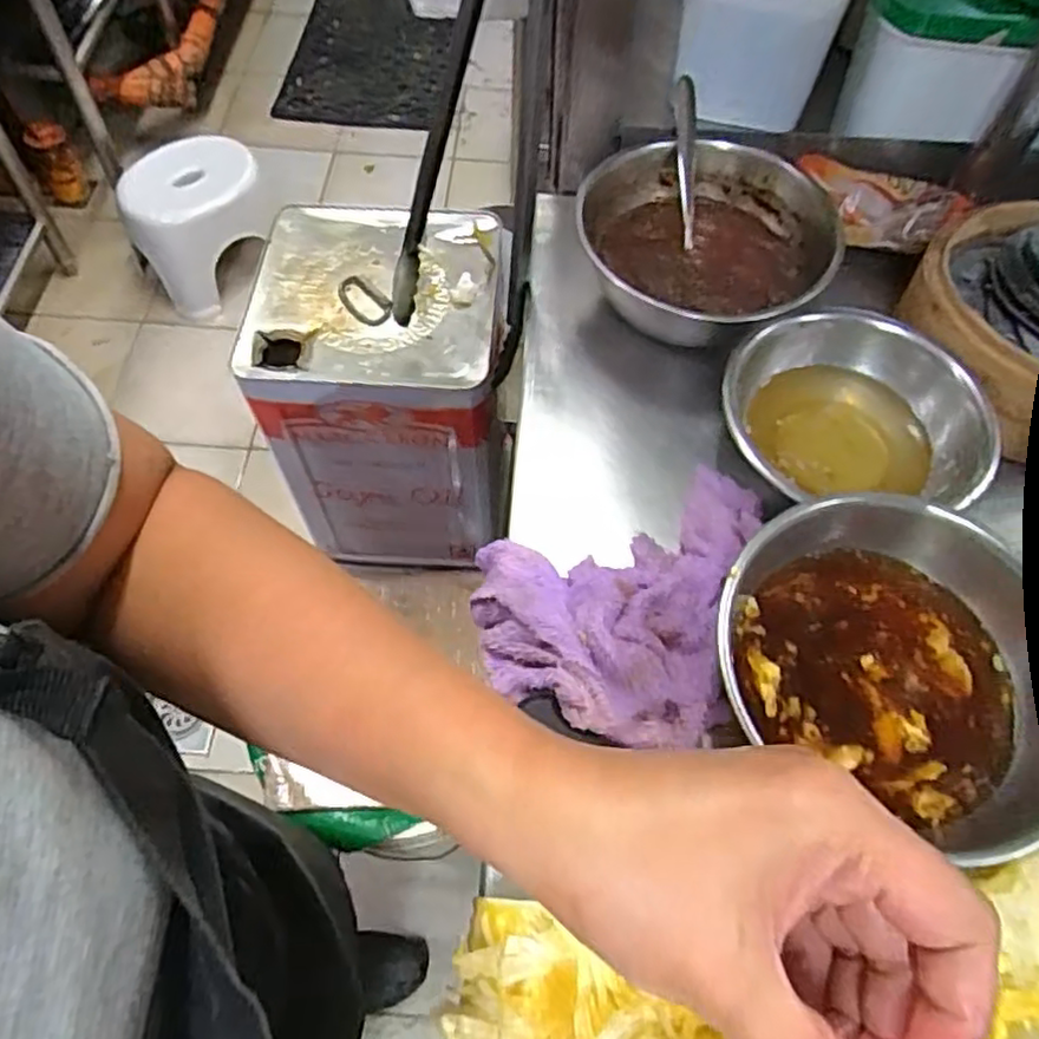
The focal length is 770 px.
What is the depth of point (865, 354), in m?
0.424
